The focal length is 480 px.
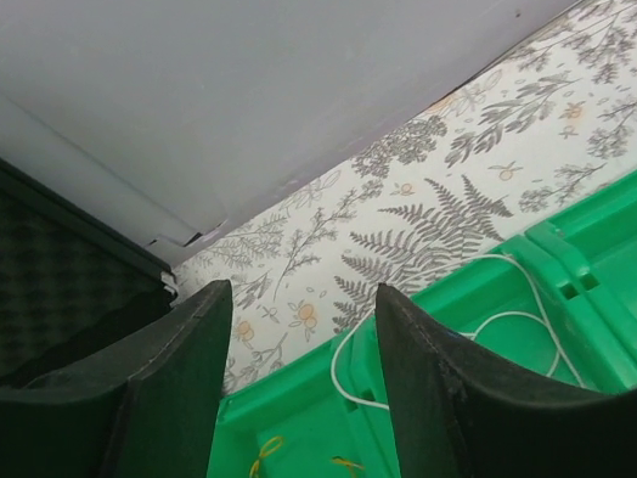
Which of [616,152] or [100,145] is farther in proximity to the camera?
[100,145]

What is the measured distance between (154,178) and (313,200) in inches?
5.20

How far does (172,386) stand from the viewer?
0.277ft

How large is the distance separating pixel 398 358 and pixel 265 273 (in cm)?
30.2

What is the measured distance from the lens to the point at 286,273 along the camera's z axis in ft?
1.301

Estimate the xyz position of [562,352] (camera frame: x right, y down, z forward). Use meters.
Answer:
(0.143, 0.066, 0.282)

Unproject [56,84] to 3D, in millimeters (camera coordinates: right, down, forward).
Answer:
(-165, -97, 294)

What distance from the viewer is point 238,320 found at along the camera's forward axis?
1.312 ft

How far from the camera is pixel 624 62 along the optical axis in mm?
337

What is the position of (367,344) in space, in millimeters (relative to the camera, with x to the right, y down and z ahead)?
(29, 62, 282)

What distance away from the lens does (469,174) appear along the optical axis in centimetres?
35.8

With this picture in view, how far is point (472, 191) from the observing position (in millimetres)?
352

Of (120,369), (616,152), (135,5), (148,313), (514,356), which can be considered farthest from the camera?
(148,313)

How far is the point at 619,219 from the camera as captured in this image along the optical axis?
271mm

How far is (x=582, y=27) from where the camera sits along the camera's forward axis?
362 millimetres

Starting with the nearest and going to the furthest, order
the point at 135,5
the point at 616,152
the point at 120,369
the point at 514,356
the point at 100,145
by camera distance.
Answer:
the point at 120,369 → the point at 135,5 → the point at 514,356 → the point at 616,152 → the point at 100,145

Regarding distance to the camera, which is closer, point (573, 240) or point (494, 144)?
point (573, 240)

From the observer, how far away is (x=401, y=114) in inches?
15.80

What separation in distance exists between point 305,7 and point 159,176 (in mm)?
173

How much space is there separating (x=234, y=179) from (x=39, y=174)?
0.149 meters

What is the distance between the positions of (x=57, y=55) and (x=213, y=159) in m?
0.137

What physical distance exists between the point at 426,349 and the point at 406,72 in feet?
1.091
